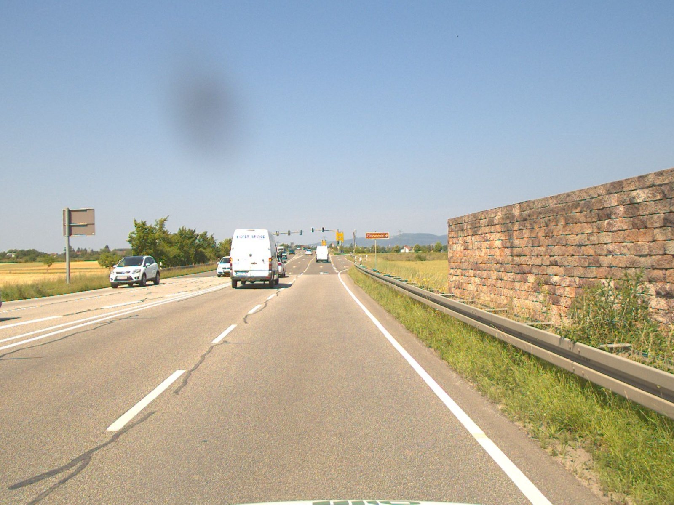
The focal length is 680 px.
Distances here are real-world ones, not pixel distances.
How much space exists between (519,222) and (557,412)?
6.79m

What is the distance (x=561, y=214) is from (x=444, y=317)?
3.64 meters

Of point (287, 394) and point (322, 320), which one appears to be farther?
point (322, 320)

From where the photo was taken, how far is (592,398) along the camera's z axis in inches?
235

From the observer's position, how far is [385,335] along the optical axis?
43.2ft

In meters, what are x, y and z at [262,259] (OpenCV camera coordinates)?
(-3.32, 0.29, 30.34)

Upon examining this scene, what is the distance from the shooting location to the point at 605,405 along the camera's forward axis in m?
5.65

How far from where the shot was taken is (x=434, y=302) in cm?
1416

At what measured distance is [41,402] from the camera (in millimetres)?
7130

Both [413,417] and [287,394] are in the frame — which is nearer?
[413,417]

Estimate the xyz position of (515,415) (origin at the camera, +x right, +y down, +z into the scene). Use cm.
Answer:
(173, 150, 662)

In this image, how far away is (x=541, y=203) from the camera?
11.6 metres

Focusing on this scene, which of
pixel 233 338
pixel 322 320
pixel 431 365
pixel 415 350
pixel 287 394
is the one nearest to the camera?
pixel 287 394

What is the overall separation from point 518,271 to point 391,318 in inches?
185

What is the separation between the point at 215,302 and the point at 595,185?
575 inches

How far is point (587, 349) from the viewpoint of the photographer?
5995 mm

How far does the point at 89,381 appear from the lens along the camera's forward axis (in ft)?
27.3

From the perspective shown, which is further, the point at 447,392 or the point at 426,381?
the point at 426,381

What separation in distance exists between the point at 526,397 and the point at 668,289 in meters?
2.25

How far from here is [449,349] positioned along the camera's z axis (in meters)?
10.3

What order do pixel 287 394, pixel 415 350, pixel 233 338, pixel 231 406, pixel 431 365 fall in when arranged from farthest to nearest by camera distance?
pixel 233 338, pixel 415 350, pixel 431 365, pixel 287 394, pixel 231 406

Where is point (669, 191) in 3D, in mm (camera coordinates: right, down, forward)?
(3785, -668, 7786)

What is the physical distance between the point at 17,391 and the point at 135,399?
1.57 m
